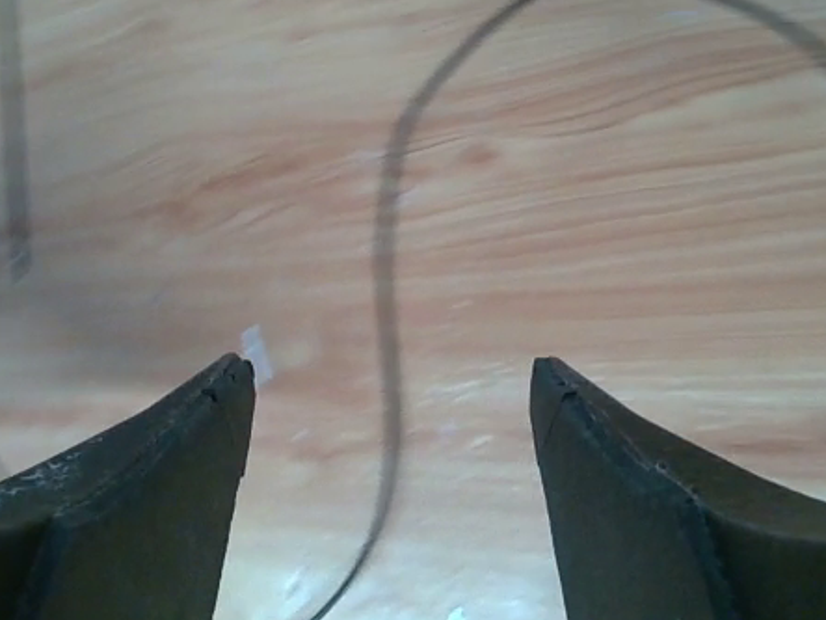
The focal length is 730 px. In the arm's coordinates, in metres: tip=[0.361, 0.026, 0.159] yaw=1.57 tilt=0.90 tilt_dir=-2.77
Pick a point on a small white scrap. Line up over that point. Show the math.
Small white scrap: pixel (253, 337)
Going straight down, the gripper lands at: (531, 315)
Error right in the picture ≈ -0.126 m
Error up in the picture ≈ -0.015 m
Picture right, in the arm's axes = (cos(yaw), sin(yaw)) = (cos(1.57), sin(1.57)) = (0.001, 1.000)
Picture up, in the arm's axes = (-sin(yaw), cos(yaw)) = (-1.000, 0.001)
Move = error right · picture right + error up · picture up = -0.126 · (0.001, 1.000) + (-0.015) · (-1.000, 0.001) = (0.015, -0.126) m
Target = tip + move = (0.361, 0.026) + (0.015, -0.126) = (0.376, -0.100) m
Length of the move = √(0.015² + (-0.126)²) = 0.127 m
Lined up to begin with (within 0.02 m)? 0.127 ≥ 0.02, so no
